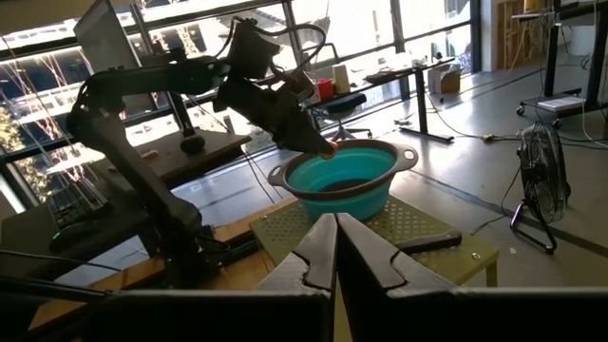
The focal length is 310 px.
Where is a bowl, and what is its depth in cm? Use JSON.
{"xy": [359, 166], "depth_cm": 58.2}
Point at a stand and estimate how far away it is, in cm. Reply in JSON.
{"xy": [535, 213], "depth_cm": 155.1}
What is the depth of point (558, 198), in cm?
162.1
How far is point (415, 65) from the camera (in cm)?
283.4
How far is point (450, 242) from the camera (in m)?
0.389
